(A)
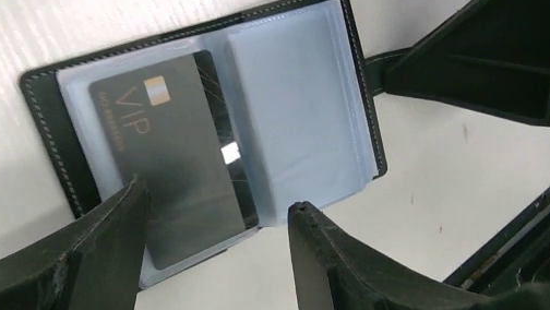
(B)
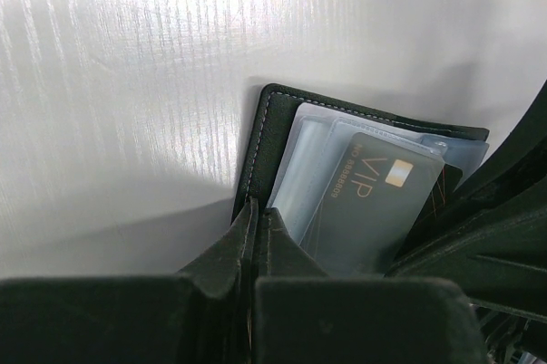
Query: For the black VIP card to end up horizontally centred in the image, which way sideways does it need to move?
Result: Left
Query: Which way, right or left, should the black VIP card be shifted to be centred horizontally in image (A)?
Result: Right
